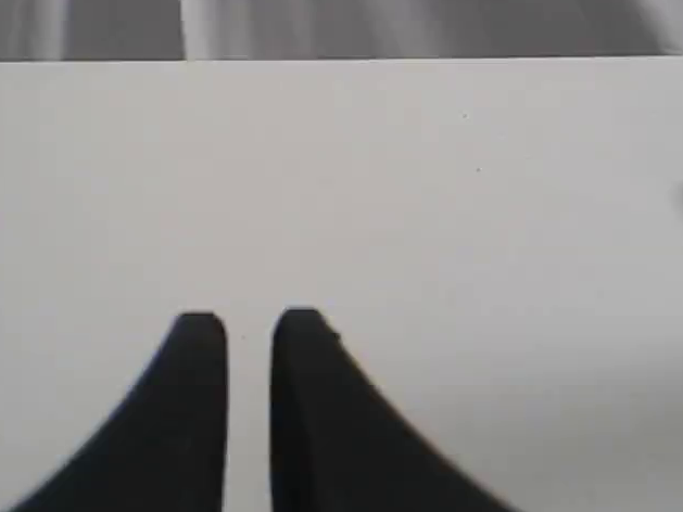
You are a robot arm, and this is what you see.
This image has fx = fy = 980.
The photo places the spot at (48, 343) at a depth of 40.3 cm.
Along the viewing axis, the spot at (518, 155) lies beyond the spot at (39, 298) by 12.5 cm.
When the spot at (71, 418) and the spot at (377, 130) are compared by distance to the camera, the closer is the spot at (71, 418).
